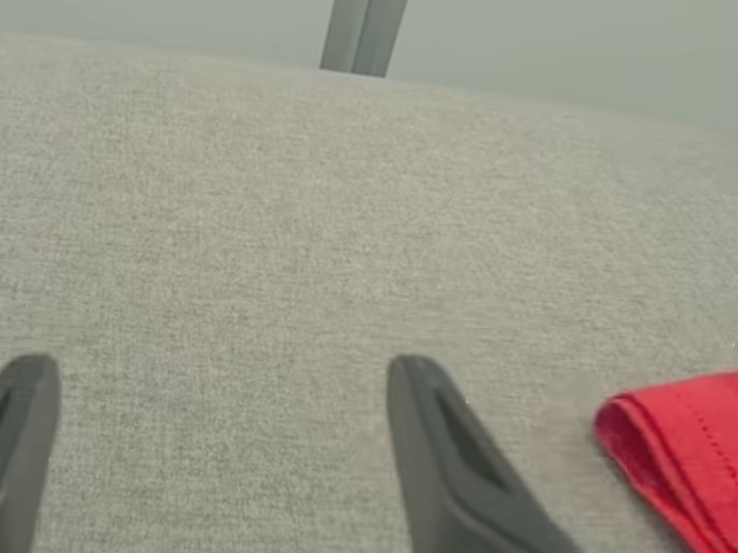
<question>The surface at column 115, row 296 — depth?</question>
<answer>I'd say 25.0 centimeters.</answer>
<question>How far from the surface at column 706, row 538 is the surface at column 249, row 21?</question>
<answer>65.3 centimeters or so.</answer>
<question>I need to know: is the surface at column 32, row 380 nearer the camera than the surface at column 706, row 538 is?</question>
<answer>Yes</answer>
<question>distance camera the surface at column 249, row 21</question>
<answer>I'd say 77.1 centimeters.</answer>
<question>How far is the surface at column 2, row 410 from me, looking through this camera?</question>
<answer>8.5 centimeters.</answer>
<question>How far back from the lens is the surface at column 105, row 293?</question>
<answer>Around 25.0 centimeters.</answer>
